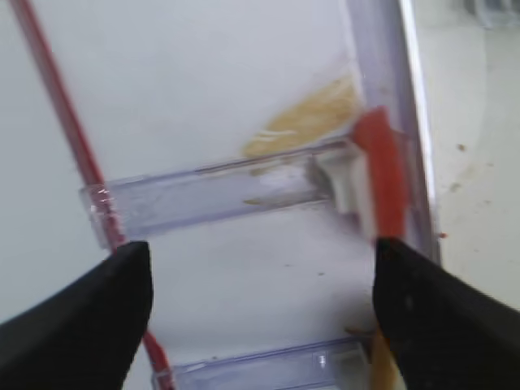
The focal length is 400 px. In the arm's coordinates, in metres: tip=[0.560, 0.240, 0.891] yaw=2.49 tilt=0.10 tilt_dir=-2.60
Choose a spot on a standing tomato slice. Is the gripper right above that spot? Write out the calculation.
Standing tomato slice: pixel (383, 179)
Where the gripper would land: (253, 169)
Error right in the picture ≈ 0.057 m
Error up in the picture ≈ 0.009 m, ignoring height (the point only appears below the landing spot because of the viewpoint)
Picture right, in the arm's axes = (cos(yaw), sin(yaw)) = (cos(2.49), sin(2.49)) = (-0.795, 0.606)
Picture up, in the arm's axes = (-sin(yaw), cos(yaw)) = (-0.606, -0.795)
Move = error right × picture right + error up × picture up = 0.057 × (-0.795, 0.606) + 0.009 × (-0.606, -0.795) = (-0.051, 0.027) m
New position = tip + move = (0.560, 0.240) + (-0.051, 0.027) = (0.509, 0.267) m
Distance to move = √((-0.051)² + 0.027²) = 0.058 m
Lined up (within 0.02 m)? 0.058 ≥ 0.02, so no
